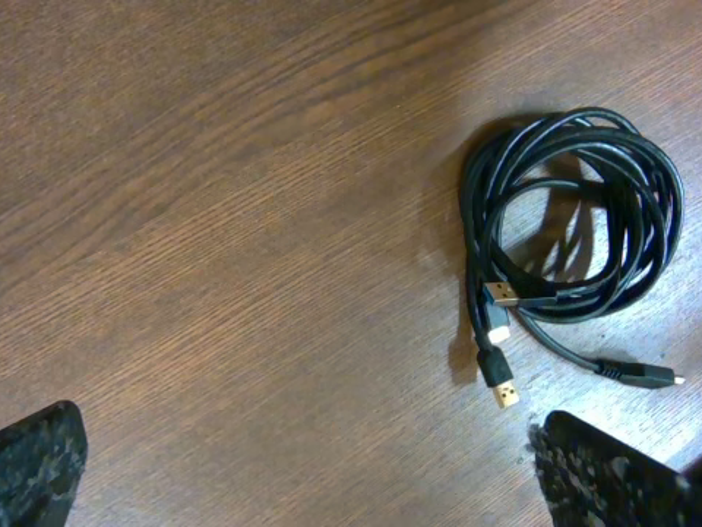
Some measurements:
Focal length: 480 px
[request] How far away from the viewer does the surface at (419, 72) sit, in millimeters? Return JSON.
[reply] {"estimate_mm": 260}
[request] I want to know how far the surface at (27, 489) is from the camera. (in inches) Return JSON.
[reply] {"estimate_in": 2.8}
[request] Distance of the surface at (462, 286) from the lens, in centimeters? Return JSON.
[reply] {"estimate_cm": 27.5}
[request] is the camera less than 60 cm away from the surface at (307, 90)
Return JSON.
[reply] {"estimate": true}
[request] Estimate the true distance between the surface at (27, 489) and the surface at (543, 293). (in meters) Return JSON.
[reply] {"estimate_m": 0.226}
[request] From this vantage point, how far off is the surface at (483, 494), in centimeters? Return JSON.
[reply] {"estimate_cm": 28.7}
